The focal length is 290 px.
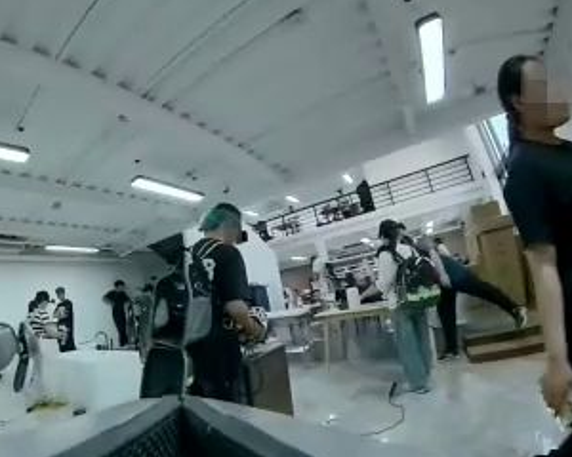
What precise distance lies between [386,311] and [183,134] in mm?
2923

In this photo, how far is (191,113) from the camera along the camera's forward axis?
261.3 centimetres

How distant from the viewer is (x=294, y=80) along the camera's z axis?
263.1cm

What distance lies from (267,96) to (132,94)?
4.158 ft

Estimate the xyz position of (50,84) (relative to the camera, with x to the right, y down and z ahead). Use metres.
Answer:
(-1.534, -1.083, 1.458)

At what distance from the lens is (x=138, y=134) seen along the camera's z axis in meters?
2.621

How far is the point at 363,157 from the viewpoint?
13.595 ft

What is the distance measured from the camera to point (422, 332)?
263.5cm

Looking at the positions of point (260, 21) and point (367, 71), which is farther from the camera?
point (367, 71)

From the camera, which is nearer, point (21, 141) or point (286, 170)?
point (21, 141)

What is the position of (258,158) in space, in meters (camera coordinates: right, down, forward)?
(-0.344, -0.939, 3.912)

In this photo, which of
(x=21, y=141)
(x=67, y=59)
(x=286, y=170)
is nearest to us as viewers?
(x=67, y=59)

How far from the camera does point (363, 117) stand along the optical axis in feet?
11.636

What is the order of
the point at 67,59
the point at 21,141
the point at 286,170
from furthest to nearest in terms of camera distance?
the point at 286,170, the point at 21,141, the point at 67,59

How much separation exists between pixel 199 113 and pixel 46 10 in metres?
1.637

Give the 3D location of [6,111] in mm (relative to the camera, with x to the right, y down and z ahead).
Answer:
(-2205, -1091, 1579)

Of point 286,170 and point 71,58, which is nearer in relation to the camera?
point 71,58

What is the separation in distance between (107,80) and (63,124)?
2.309 feet

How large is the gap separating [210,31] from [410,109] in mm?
2518

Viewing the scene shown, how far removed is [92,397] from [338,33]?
4.247 m

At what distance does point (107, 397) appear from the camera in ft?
7.974

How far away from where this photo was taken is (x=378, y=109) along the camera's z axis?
136.26 inches

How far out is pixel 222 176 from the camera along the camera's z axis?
13.494 ft
